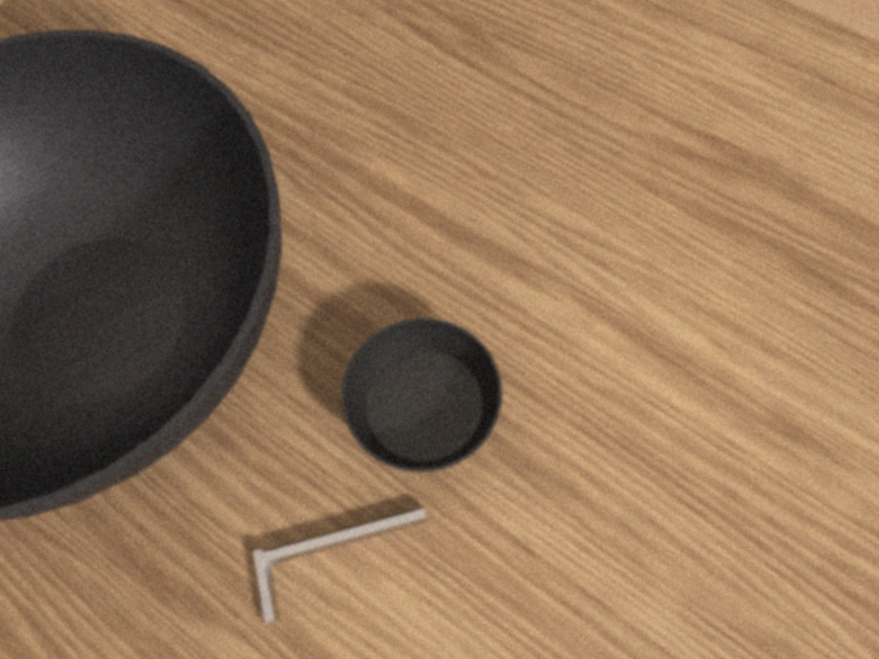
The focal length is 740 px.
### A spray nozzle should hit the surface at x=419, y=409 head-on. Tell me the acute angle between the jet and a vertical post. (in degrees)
0 deg.

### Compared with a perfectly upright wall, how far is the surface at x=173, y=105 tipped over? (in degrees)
22 deg.

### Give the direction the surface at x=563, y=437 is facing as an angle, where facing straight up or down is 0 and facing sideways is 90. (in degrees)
0 deg.

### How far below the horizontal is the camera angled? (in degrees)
67 deg.

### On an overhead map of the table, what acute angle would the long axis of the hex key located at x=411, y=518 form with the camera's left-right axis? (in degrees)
15 deg.

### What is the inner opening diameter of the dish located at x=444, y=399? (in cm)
5 centimeters.

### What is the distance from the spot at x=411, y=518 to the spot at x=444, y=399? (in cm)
4 centimeters.

